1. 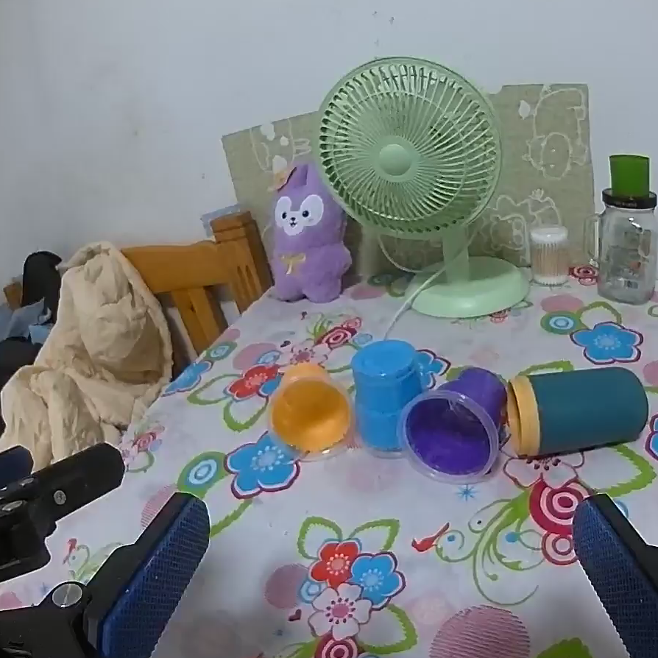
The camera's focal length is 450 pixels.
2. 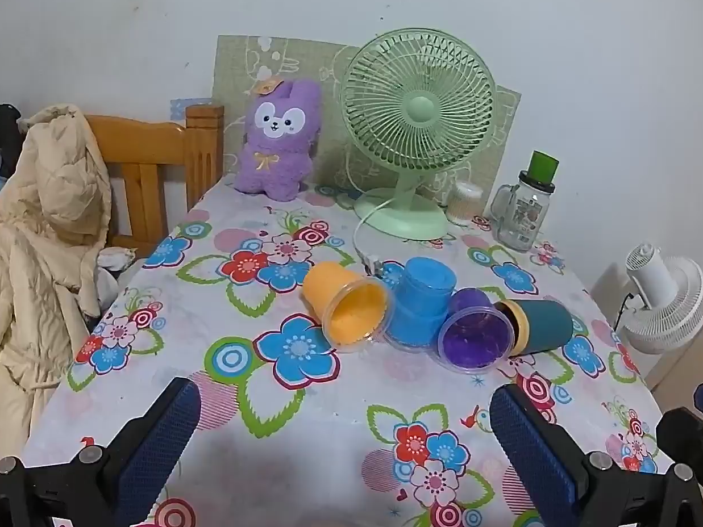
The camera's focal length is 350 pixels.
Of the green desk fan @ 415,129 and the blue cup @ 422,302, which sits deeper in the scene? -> the green desk fan
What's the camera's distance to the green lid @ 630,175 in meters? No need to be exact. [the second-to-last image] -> approx. 0.46m
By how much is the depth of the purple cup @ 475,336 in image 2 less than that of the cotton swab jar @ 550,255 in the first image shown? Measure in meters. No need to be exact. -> 0.25m
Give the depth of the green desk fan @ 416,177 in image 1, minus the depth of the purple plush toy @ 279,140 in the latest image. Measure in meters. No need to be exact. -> -0.10m
